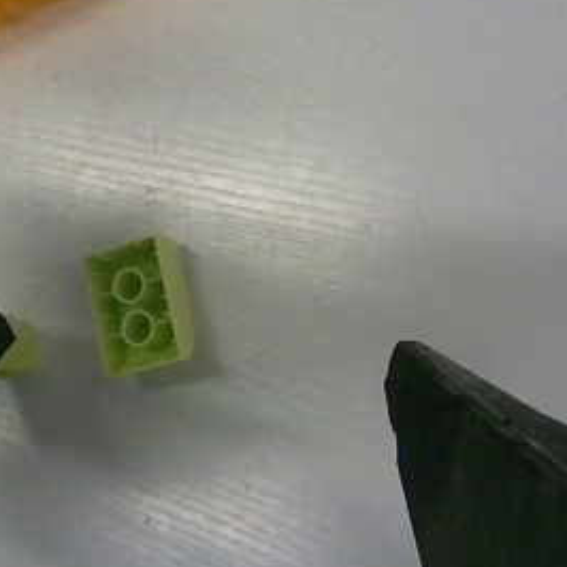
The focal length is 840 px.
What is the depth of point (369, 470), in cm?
28.8
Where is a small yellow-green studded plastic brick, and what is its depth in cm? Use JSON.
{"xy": [139, 290], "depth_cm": 31.4}
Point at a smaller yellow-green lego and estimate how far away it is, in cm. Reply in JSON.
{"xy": [20, 359], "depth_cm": 34.4}
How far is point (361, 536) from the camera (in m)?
0.29
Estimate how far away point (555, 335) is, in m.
0.27
